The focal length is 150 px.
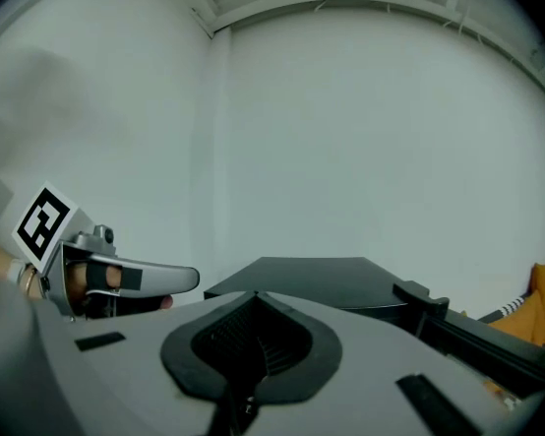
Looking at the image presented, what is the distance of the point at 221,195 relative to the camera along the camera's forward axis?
602mm

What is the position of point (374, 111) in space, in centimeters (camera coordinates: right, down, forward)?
(41.6, -42.4, 46.7)

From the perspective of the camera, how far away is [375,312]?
0.170 m

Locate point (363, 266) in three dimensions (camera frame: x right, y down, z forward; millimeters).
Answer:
(258, 133, 377)

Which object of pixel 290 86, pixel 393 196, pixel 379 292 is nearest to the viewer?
pixel 379 292

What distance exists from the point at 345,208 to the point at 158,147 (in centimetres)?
74.6

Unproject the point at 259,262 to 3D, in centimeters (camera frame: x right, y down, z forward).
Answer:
(-4.3, 14.9, 48.4)

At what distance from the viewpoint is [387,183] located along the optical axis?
1.519 feet

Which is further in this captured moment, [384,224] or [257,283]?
[384,224]

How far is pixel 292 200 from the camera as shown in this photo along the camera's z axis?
55.4 cm

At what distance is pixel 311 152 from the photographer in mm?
538

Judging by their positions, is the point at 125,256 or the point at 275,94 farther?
the point at 275,94

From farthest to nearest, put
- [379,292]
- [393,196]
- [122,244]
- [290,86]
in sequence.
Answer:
[290,86] → [393,196] → [122,244] → [379,292]

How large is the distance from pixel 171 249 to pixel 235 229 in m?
0.278

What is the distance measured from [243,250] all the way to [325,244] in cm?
32.2

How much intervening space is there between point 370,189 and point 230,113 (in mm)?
704

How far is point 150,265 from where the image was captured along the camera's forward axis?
0.336ft

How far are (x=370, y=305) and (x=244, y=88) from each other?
95.8 cm

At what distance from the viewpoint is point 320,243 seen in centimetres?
52.5

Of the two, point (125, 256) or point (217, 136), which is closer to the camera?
point (125, 256)

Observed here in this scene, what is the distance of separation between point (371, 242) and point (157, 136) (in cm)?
90.0

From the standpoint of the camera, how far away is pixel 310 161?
0.539 metres

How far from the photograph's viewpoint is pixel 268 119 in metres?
0.585
